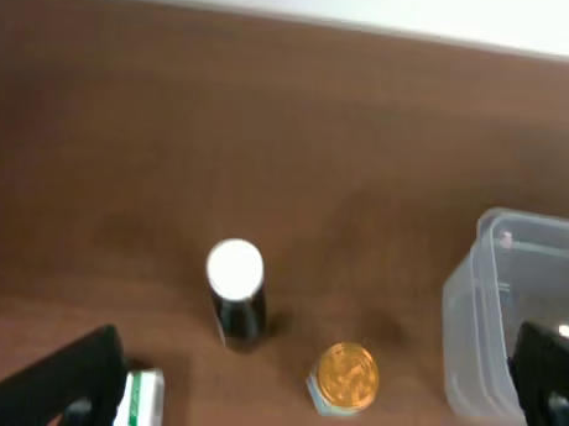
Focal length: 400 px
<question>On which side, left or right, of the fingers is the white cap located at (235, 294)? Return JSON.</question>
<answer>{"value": "left"}</answer>
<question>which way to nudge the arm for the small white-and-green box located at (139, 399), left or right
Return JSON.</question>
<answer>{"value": "left"}</answer>
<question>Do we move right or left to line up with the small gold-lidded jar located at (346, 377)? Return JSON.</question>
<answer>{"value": "right"}</answer>
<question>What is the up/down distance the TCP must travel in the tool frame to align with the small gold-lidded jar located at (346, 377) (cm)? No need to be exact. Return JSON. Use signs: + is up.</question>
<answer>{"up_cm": -13}</answer>
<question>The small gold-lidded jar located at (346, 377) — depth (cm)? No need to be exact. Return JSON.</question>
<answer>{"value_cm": 25}</answer>
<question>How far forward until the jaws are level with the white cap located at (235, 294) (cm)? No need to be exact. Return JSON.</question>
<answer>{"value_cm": 10}</answer>
